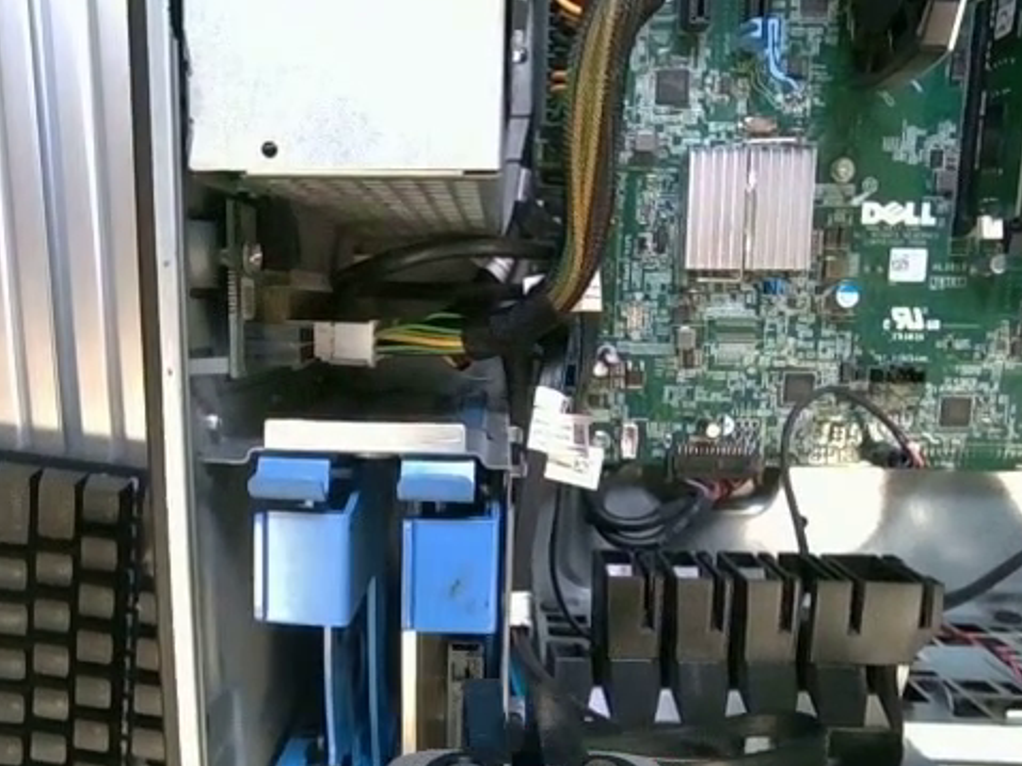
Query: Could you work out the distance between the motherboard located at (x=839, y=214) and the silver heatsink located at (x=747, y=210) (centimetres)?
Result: ~4 cm
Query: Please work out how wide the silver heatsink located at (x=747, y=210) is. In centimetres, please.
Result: ~4 cm
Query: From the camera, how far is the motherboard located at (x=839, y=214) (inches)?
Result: ~12 in
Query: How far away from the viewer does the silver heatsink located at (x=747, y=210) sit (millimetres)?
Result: ~295 mm
